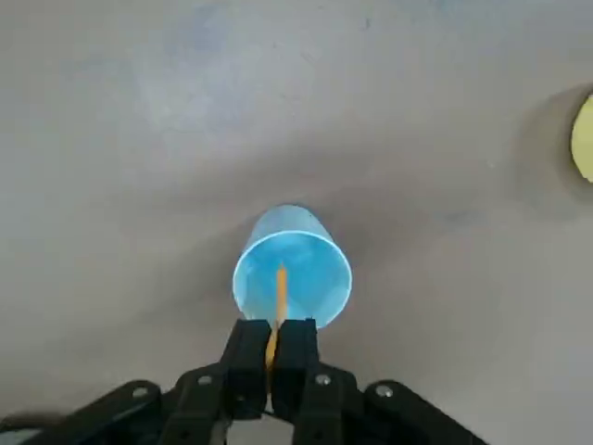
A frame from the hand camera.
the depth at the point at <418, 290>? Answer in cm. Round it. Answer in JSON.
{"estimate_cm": 33}
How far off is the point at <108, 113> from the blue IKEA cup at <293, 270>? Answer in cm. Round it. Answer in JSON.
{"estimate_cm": 18}
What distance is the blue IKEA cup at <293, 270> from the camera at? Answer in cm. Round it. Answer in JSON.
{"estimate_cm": 29}
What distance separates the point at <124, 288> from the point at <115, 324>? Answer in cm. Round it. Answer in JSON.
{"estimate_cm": 4}
